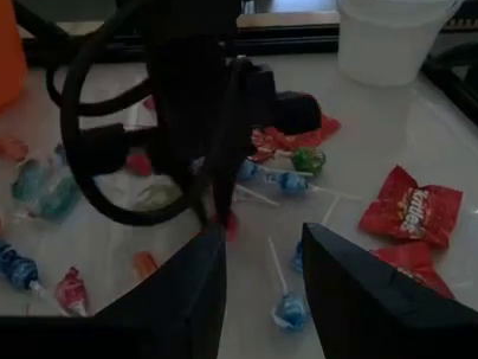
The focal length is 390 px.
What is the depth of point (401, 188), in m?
0.349
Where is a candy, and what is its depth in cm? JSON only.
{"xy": [70, 294], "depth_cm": 27.1}
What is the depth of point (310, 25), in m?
0.637
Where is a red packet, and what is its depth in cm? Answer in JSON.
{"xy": [412, 213], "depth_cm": 33.0}
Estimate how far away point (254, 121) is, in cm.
24.0
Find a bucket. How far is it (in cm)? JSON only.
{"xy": [399, 2], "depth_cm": 43.7}
